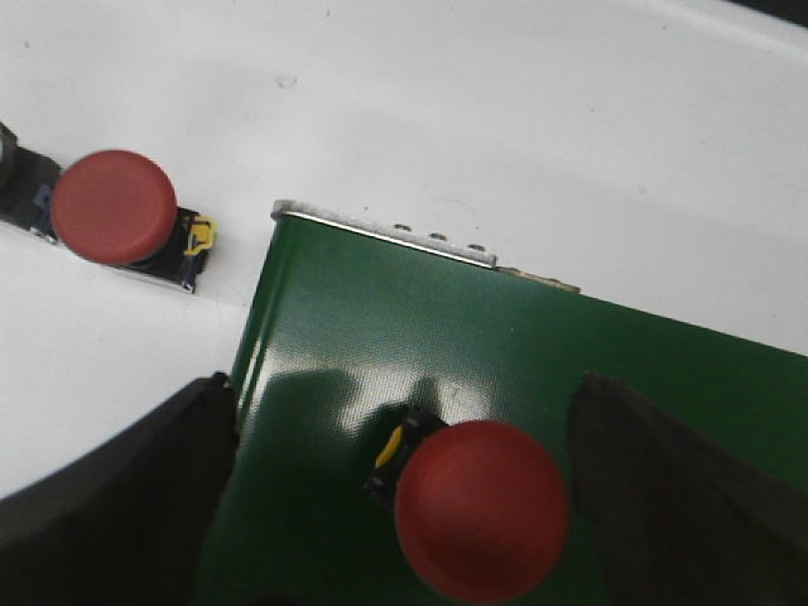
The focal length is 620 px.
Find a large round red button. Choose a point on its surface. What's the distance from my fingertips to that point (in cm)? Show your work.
Where the fingertips would meet: pixel (402, 454), depth ~ 11.6 cm
Large round red button: pixel (114, 202), depth ~ 20.5 cm
Ahead = object depth - fingertip depth = 20.5 - 11.6 = 8.9 cm
Right of the fingertips ~ -9.5 cm
Down from the fingertips ~ -5.7 cm
Straight-line distance = sqrt(ahead**2 + right**2 + down**2) = sqrt(8.9**2 + (-9.5)**2 + (-5.7)**2) = 14.2 cm
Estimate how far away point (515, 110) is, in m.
0.314
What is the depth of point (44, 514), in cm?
6.7
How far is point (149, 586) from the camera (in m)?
0.080
